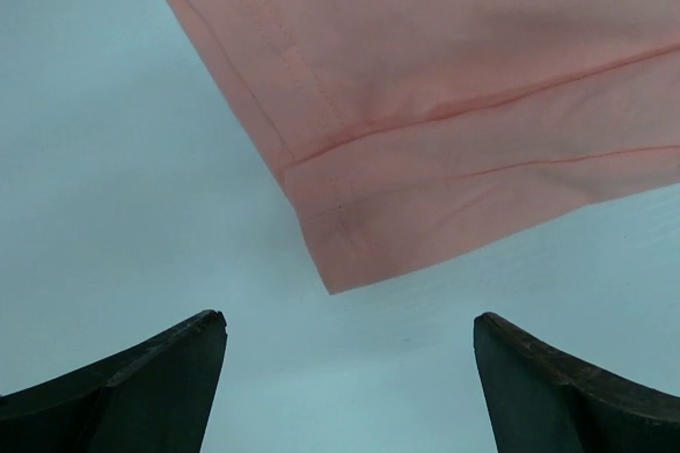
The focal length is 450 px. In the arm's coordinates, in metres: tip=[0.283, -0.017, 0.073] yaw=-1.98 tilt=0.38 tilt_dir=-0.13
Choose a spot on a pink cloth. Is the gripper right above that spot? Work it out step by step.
Pink cloth: pixel (430, 118)
Where the gripper would land: (367, 234)
Offset right in the image ≈ 0.024 m
Offset up in the image ≈ 0.050 m
Image right, in the arm's axes = (cos(yaw), sin(yaw)) = (cos(-1.98), sin(-1.98)) = (-0.398, -0.917)
Image up, in the arm's axes = (-sin(yaw), cos(yaw)) = (0.917, -0.398)
Move = offset right × image right + offset up × image up = 0.024 × (-0.398, -0.917) + 0.050 × (0.917, -0.398) = (0.036, -0.042) m
Goal = tip + move = (0.283, -0.017) + (0.036, -0.042) = (0.319, -0.059) m
Length of the move = √(0.036² + (-0.042)²) = 0.055 m
Lined up (within 0.02 m)? 0.055 ≥ 0.02, so no
